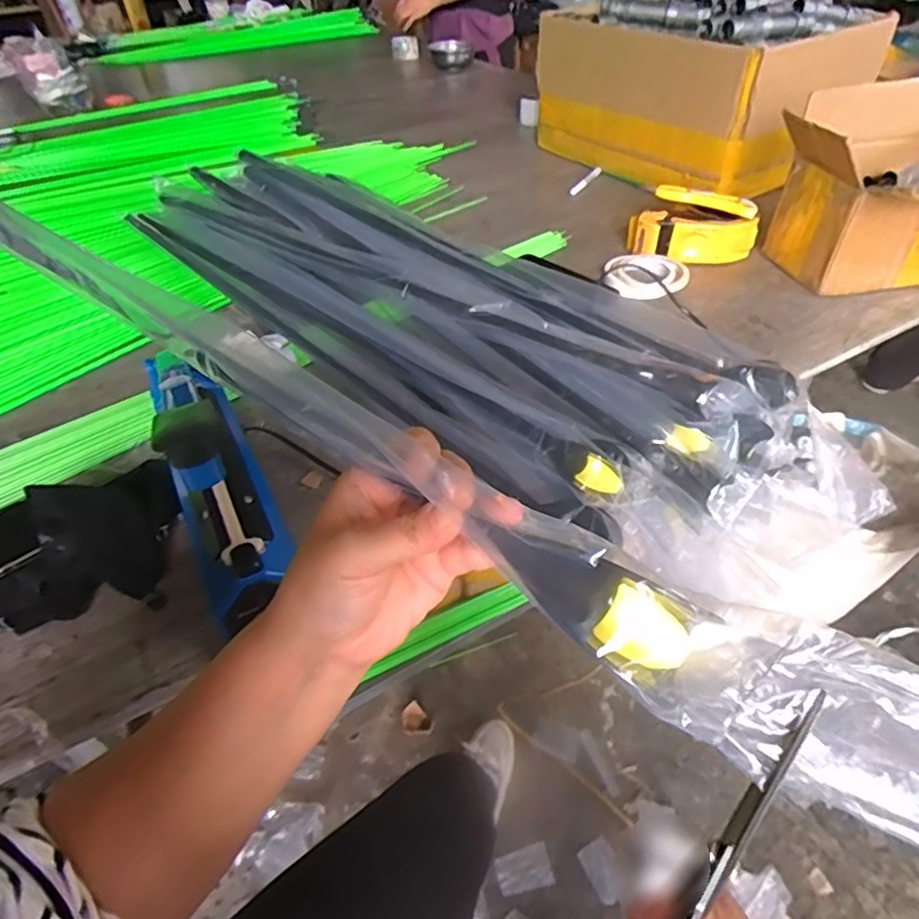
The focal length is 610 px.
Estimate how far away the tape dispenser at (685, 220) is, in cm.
89.1
